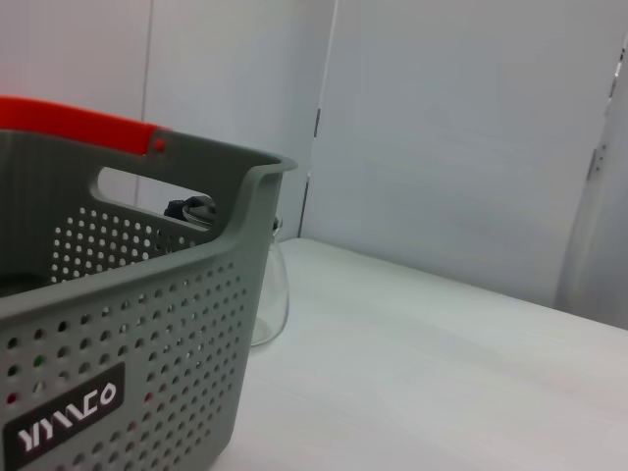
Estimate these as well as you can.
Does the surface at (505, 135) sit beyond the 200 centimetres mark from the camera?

No.

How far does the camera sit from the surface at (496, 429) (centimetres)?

The camera is 47.8 centimetres from the surface at (496, 429).

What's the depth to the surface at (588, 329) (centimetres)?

75.3 centimetres or so.

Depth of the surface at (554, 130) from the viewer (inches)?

The depth is 31.4 inches.

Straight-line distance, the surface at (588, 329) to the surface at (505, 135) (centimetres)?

Just about 27.4 centimetres.

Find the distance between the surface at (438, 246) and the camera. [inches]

Depth: 34.7 inches.

